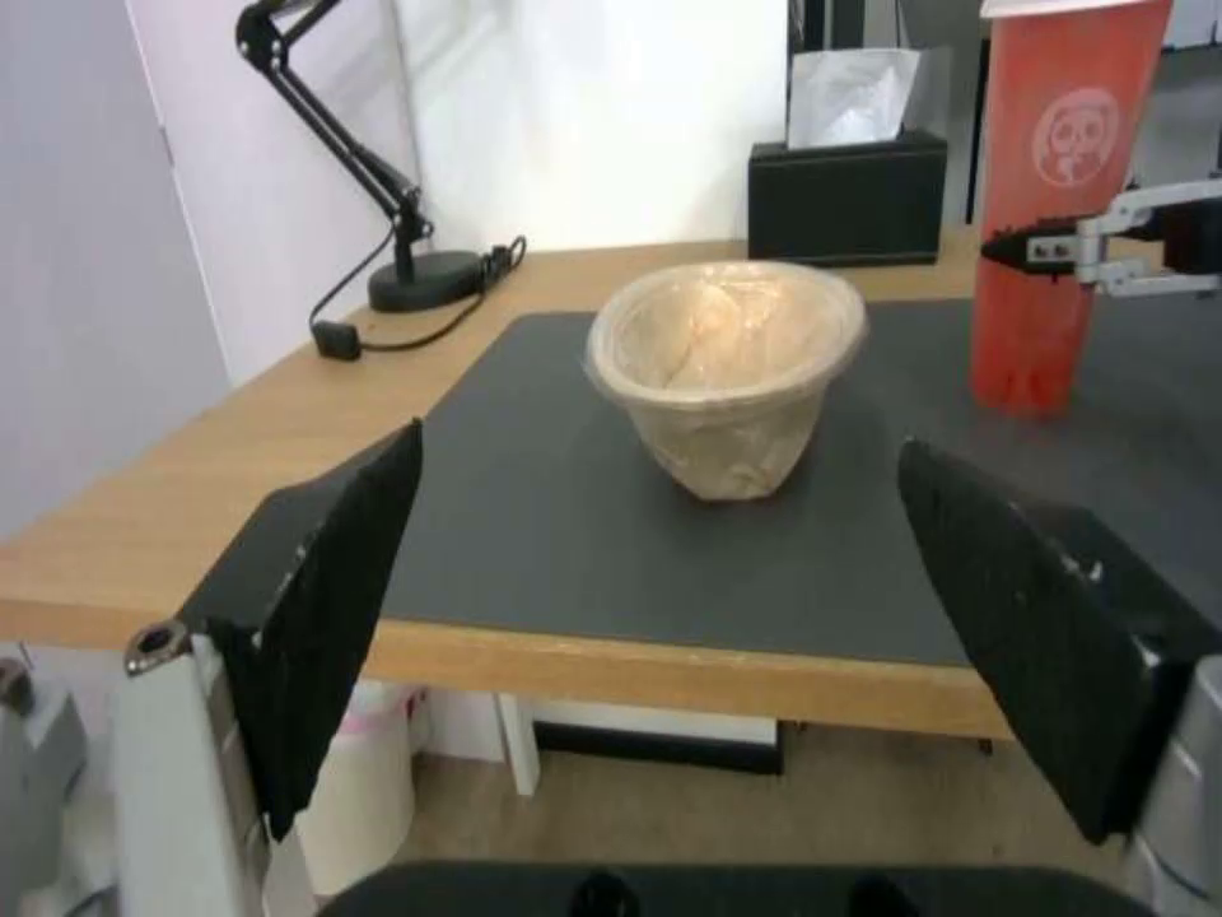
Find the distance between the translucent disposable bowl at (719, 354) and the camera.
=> 41 centimeters
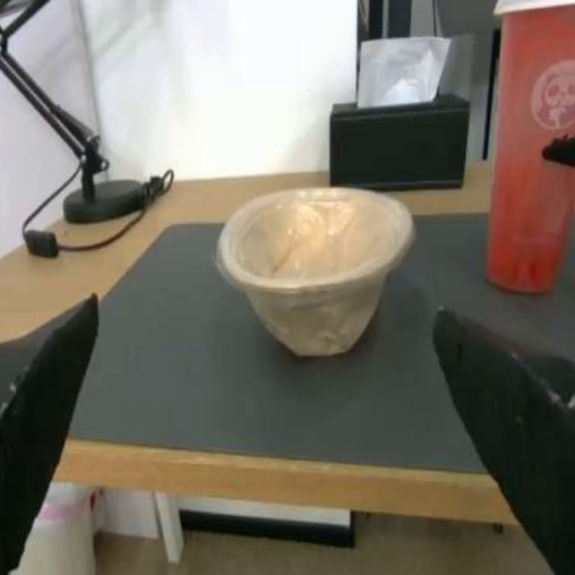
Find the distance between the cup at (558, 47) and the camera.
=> 32 centimeters
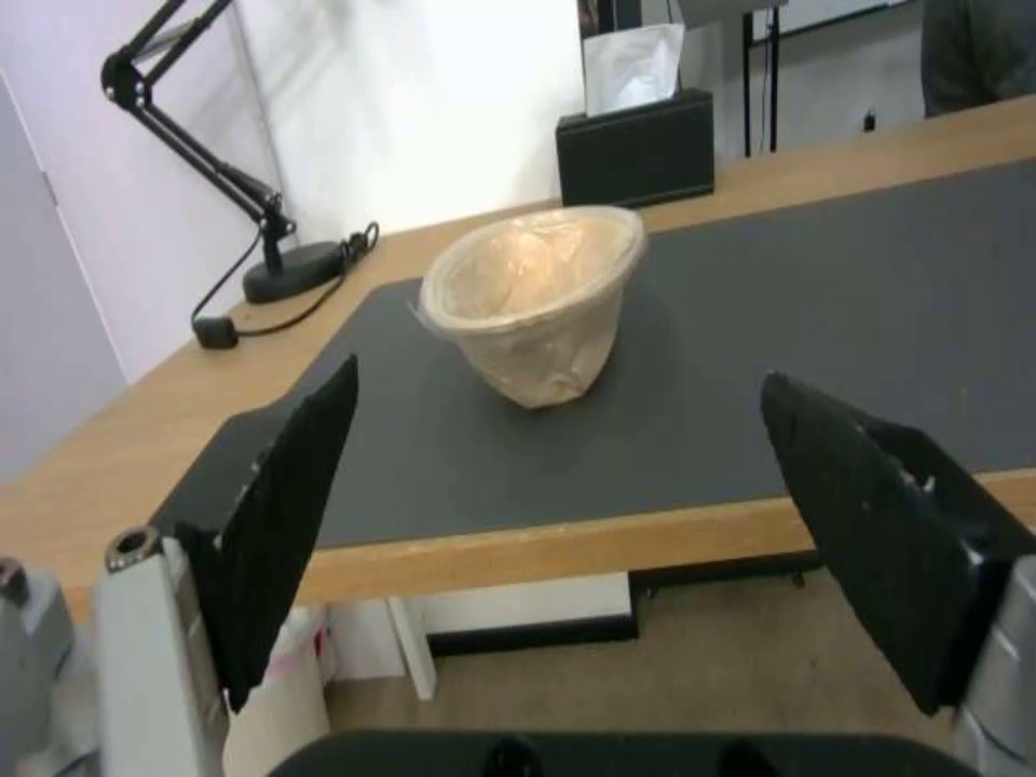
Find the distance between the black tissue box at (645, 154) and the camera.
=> 67 centimeters
